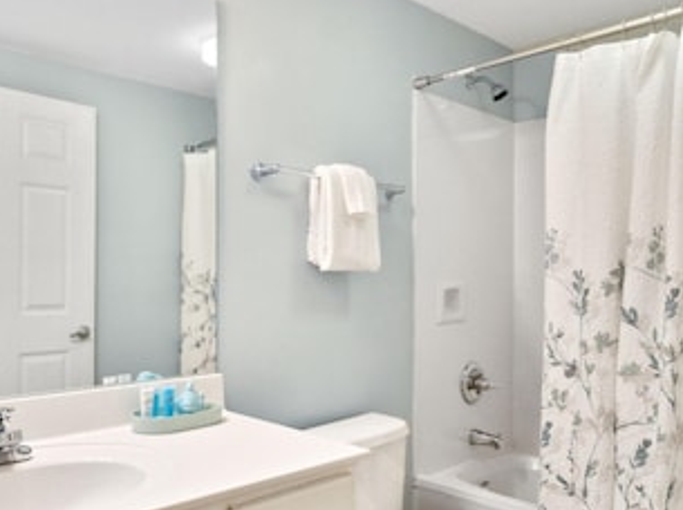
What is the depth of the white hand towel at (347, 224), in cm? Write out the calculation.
Edge pixels: (343, 163), (343, 272)
Real span ≈ 33.3 cm
Apparent span = 272 − 163 = 109 px
Focal length ≈ 600 px
Distance = focal length × real span ÷ apparent span = 600 × 33.3 ÷ 109 = 183.3 cm
